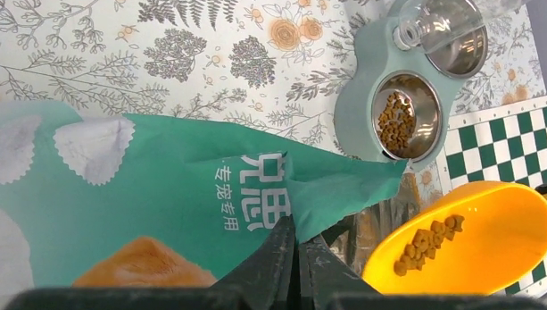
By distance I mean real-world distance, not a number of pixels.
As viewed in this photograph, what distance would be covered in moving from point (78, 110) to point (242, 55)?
18.9cm

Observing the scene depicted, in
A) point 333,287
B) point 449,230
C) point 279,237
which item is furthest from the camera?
point 449,230

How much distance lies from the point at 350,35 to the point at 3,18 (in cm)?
39.1

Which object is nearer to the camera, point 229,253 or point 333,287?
point 333,287

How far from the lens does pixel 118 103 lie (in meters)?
0.42

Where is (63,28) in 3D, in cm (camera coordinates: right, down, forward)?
(-20.9, -12.6, 40.5)

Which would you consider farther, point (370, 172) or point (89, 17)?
point (89, 17)

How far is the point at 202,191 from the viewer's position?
0.553 feet

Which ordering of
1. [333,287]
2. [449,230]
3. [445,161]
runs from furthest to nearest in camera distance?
1. [445,161]
2. [449,230]
3. [333,287]

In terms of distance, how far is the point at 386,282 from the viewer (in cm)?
20.1

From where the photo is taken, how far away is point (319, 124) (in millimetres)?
502

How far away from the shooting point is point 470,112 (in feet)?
1.99

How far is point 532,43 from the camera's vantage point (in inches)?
26.72

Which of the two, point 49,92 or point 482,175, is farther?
point 482,175

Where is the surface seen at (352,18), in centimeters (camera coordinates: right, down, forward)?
(11.2, -18.9, 53.7)

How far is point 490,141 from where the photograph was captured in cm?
61.5

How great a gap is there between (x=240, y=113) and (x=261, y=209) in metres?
0.32

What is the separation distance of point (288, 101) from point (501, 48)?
16.74 inches

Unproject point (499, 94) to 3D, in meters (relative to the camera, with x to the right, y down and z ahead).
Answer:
(0.389, -0.105, 0.636)

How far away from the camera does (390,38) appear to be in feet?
1.61

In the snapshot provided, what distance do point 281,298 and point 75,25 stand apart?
42.3 centimetres

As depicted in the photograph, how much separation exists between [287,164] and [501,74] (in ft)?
2.11

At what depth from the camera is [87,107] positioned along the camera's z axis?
40.6cm
